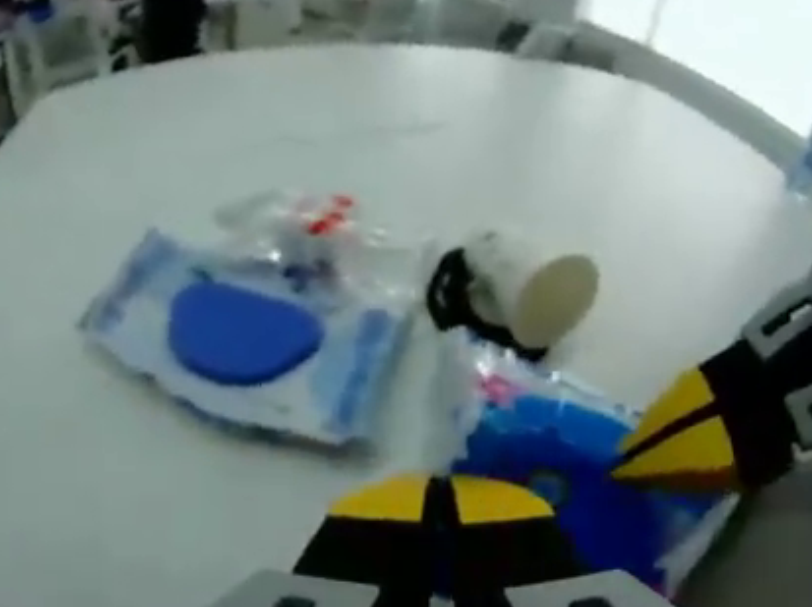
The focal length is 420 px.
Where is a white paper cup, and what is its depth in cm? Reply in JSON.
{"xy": [525, 289], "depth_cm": 24.2}
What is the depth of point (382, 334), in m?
0.250
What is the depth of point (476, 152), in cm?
52.4
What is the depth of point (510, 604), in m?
0.052
